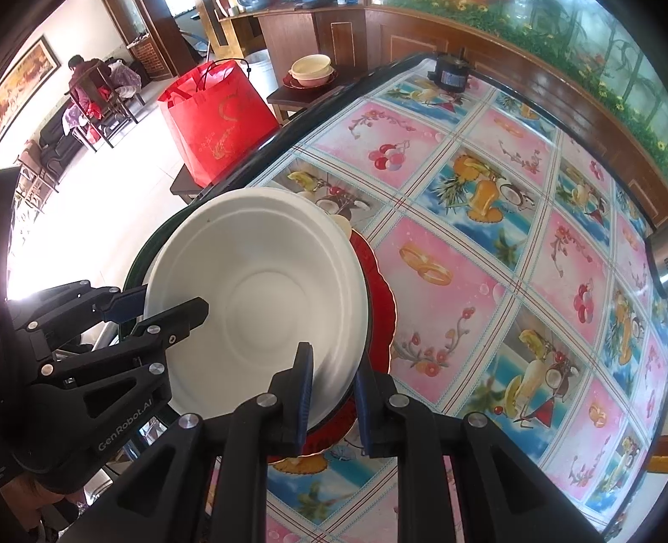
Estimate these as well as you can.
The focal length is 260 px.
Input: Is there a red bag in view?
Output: Yes, a red bag is standing beyond the edge of the table.
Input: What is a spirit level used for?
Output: A spirit level is used to check whether a surface is perfectly horizontal or vertical.
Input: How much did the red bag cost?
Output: I can't tell its price from a photo.
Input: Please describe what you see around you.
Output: My black gripper is in front of a white bowl at the edge of a table with a pink and blue fruit-patterned cover. A red bag and some more bowls are beyond the table. Further back, a person is sitting on a wooden chair in a room with a pale floor and a framed picture on the wall.
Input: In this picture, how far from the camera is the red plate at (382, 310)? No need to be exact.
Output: 16 centimeters
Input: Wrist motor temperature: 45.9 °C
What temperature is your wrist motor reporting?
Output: My wrist motor is reporting 45.9 °C.
